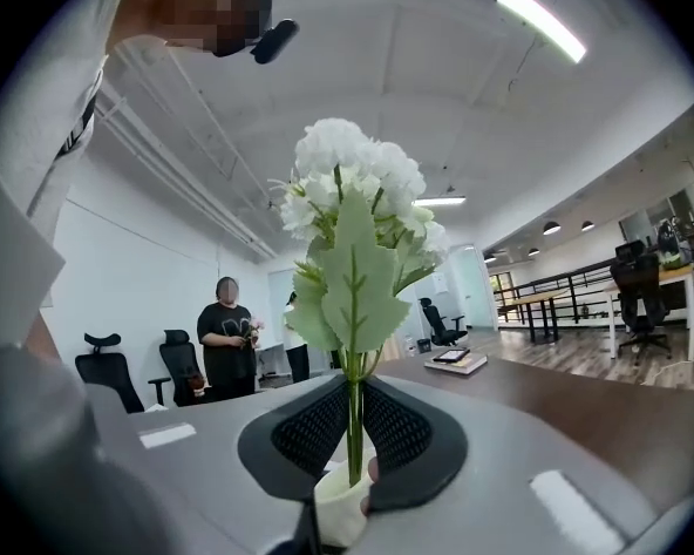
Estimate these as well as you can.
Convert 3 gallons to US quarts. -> 3 US gallons is equal to 12 US quarts.
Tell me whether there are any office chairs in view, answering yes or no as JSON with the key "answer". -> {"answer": "yes"}
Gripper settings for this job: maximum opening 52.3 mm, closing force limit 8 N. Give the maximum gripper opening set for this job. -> 52.3 mm
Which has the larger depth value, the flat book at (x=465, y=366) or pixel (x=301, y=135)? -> pixel (x=301, y=135)
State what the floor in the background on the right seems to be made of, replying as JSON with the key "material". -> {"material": "wood"}
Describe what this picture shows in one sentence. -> A black gripper is positioned around the stems of white flowers in a small white vase on a table, with people and black office chairs in the background of an office.
